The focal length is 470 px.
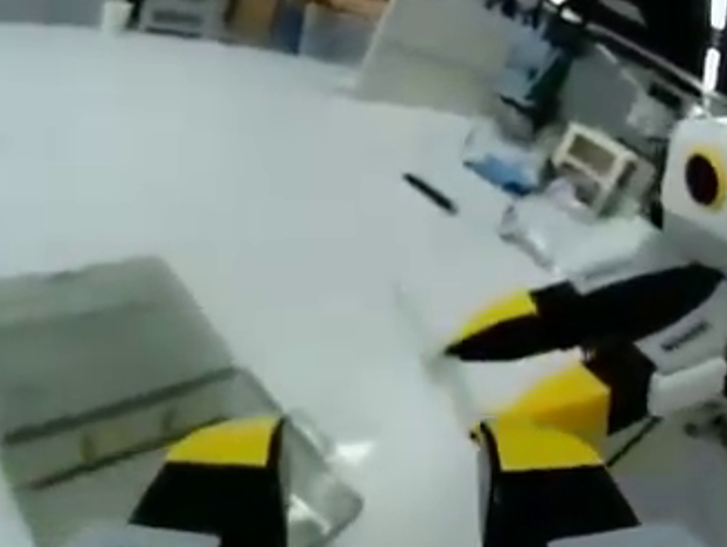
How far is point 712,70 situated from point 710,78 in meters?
0.102

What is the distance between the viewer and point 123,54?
2.632 feet

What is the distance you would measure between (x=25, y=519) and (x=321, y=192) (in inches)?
20.95

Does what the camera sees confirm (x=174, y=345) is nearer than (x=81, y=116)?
Yes

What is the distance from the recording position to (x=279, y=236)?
504 millimetres

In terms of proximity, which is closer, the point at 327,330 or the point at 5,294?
the point at 5,294

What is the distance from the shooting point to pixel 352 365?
1.282 feet

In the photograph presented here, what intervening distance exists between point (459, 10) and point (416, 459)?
127.3 centimetres

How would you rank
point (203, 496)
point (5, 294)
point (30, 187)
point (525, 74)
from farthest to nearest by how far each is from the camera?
point (525, 74) → point (30, 187) → point (5, 294) → point (203, 496)

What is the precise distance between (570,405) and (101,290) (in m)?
0.302

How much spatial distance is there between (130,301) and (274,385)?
0.123 meters

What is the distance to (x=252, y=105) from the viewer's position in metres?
0.824

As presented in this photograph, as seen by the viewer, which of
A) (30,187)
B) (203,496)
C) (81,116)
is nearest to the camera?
(203,496)

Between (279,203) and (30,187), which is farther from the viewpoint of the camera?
(279,203)

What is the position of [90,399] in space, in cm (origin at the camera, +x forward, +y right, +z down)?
(23.5, -15.8, 7.7)

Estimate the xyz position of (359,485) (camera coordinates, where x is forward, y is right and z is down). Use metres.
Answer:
(0.299, -0.004, 0.145)

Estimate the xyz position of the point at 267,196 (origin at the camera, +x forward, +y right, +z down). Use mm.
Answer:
(566, -118, -93)

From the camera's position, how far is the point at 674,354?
14.5 centimetres

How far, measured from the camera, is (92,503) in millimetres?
209

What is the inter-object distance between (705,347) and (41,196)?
0.513 meters

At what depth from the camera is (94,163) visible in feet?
1.528

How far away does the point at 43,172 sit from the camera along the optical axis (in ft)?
1.342

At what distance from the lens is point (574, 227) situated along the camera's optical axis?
995 mm
